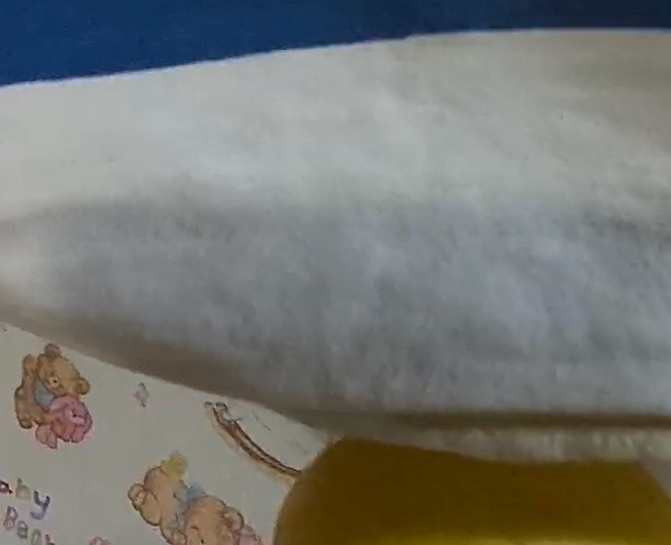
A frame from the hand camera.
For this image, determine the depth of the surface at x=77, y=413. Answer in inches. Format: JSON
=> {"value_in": 6.7}
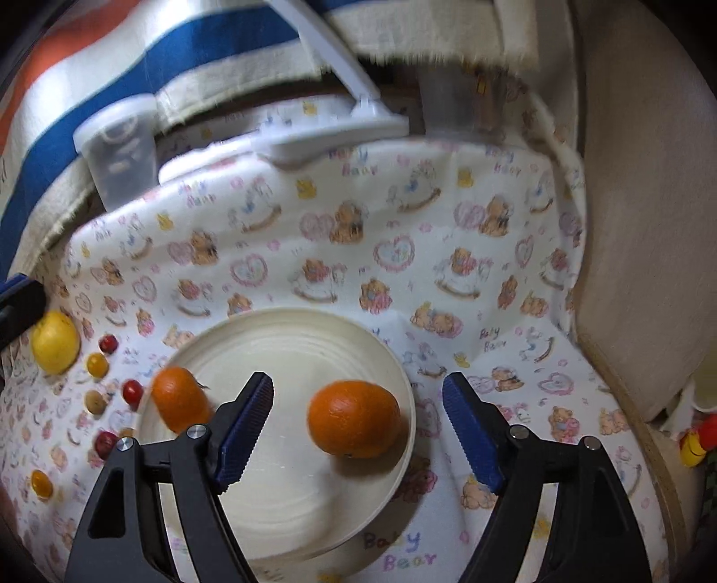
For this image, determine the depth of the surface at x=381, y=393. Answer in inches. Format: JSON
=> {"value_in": 5.2}
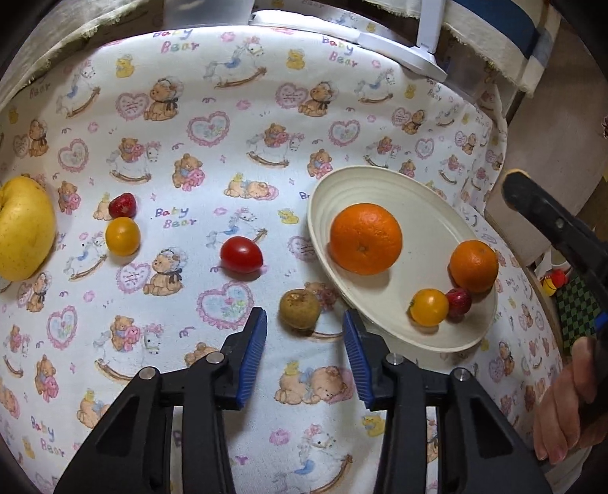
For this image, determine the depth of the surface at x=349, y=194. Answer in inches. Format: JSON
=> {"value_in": 8.5}
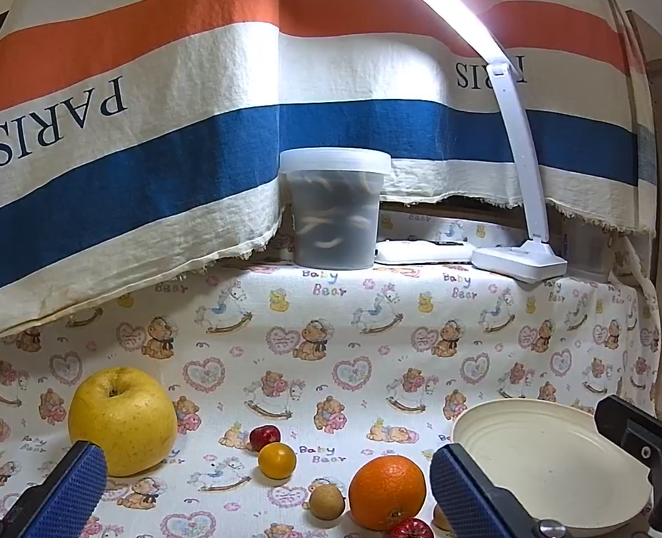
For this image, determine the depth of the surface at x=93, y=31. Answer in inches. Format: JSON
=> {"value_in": 9.1}
